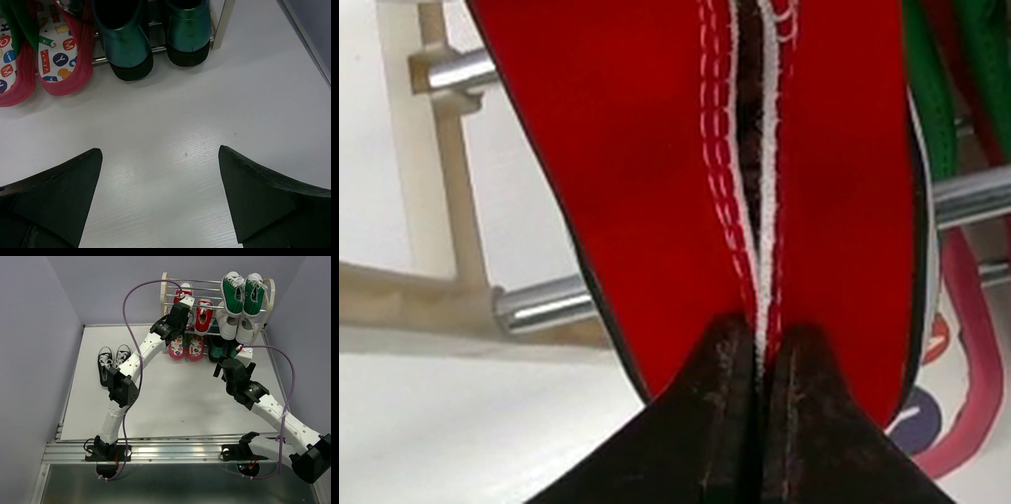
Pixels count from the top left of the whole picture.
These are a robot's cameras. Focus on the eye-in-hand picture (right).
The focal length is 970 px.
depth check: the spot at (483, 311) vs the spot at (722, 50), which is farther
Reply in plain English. I think the spot at (483, 311).
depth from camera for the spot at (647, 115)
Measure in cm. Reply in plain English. Depth: 14.4 cm.
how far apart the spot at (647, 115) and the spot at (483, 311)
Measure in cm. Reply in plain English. 8.4 cm
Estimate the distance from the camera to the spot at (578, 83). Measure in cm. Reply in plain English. Estimated at 14.7 cm.
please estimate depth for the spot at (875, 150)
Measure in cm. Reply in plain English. I'd estimate 13.8 cm.
